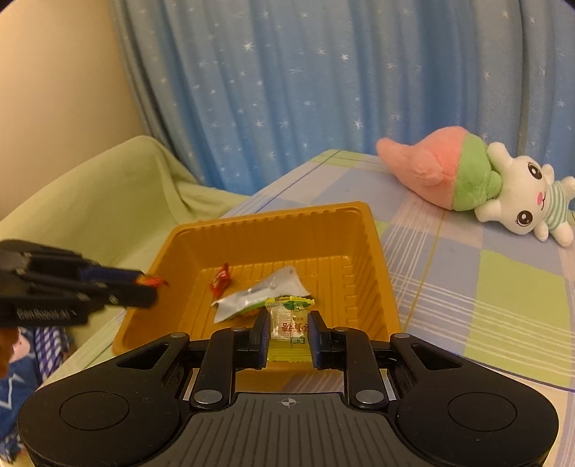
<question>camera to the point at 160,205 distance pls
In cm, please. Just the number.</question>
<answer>118.2</answer>
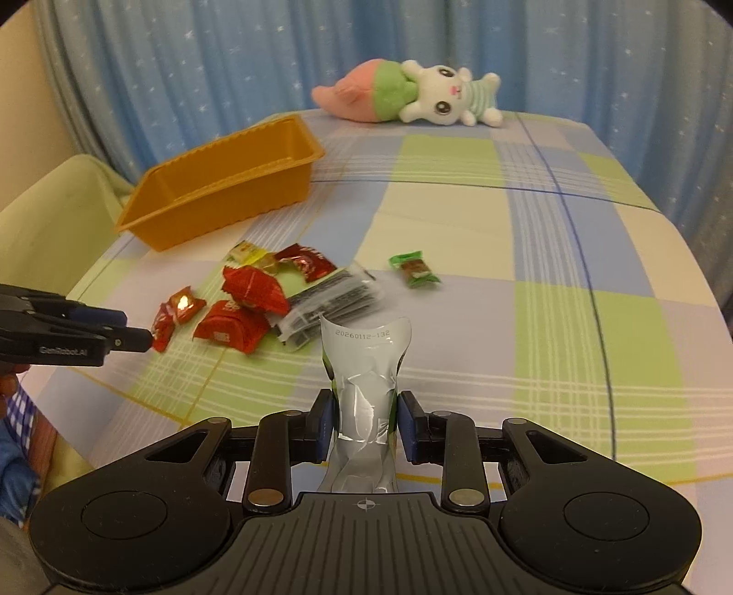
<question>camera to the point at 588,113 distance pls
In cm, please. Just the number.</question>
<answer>59.2</answer>
